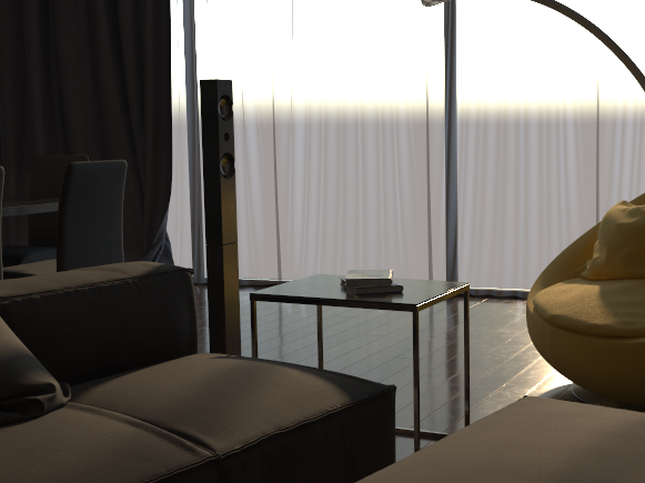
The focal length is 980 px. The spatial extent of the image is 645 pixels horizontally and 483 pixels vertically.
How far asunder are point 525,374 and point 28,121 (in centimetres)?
450

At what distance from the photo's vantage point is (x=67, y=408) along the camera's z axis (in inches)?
95.2

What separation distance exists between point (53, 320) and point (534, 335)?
2008 mm

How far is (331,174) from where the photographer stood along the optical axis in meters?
6.58

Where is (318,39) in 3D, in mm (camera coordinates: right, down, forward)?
(-22, -1347, 6551)

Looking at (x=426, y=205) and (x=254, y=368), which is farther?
(x=426, y=205)

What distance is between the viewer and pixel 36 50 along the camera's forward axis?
7097 mm

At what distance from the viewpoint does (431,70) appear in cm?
622

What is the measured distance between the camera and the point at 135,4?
686 cm

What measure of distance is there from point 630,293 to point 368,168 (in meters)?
2.96

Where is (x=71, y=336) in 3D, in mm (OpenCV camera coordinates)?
(-689, 265, 2805)

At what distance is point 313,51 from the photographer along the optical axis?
654 cm

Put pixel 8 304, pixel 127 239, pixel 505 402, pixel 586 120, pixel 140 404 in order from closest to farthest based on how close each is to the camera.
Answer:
pixel 140 404 → pixel 8 304 → pixel 505 402 → pixel 586 120 → pixel 127 239

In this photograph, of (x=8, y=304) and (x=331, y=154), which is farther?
(x=331, y=154)

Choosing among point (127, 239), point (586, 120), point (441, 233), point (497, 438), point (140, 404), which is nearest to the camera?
point (497, 438)

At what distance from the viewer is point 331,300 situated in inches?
122

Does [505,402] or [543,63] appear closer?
[505,402]

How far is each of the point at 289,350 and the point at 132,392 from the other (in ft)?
7.93

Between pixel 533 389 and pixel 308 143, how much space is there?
3.05 meters

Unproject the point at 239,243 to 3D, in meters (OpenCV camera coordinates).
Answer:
(-0.57, 0.02, 6.91)

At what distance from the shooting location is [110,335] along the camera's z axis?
2.90 metres

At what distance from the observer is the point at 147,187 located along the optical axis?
22.8ft

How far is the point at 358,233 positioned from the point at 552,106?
61.6 inches
